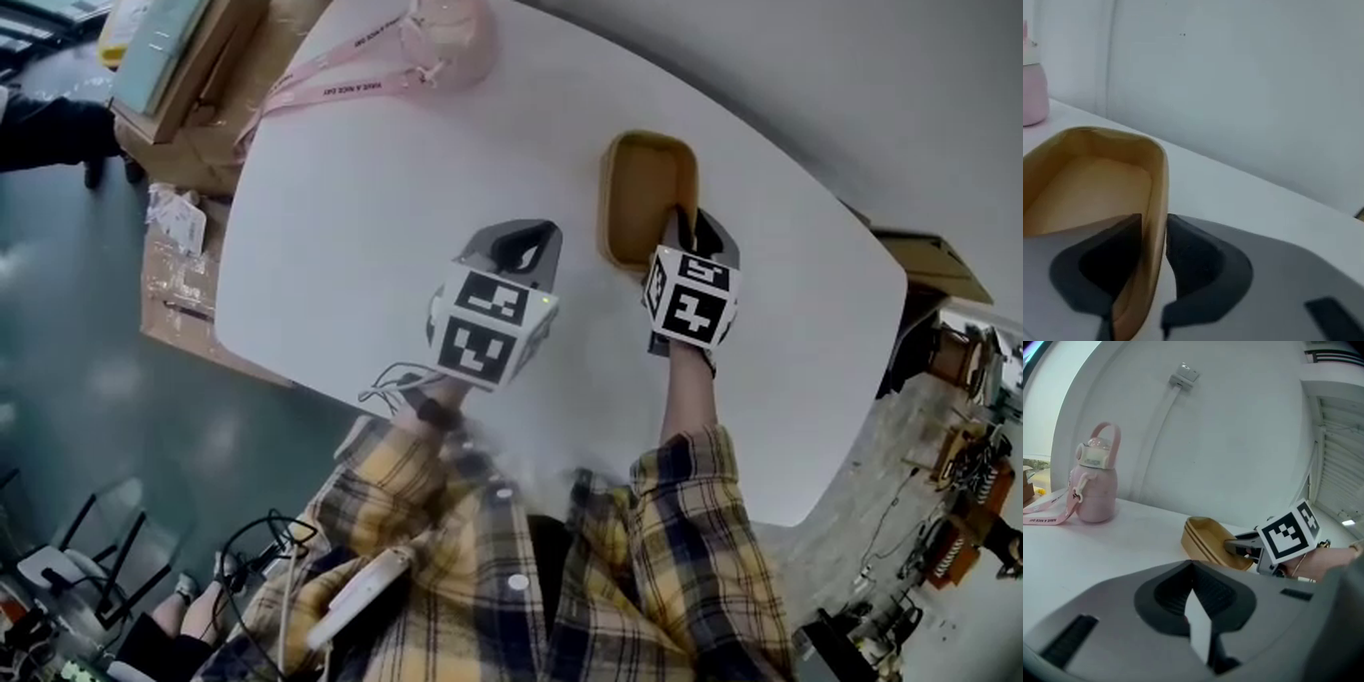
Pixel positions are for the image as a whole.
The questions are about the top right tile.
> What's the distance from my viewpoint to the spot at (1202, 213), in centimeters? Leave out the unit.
18.9
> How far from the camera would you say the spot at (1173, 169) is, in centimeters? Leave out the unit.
23.0
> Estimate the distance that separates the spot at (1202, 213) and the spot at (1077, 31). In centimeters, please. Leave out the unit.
47.7
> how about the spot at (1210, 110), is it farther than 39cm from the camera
No.
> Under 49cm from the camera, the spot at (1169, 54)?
Yes.
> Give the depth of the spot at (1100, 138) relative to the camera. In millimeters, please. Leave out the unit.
130
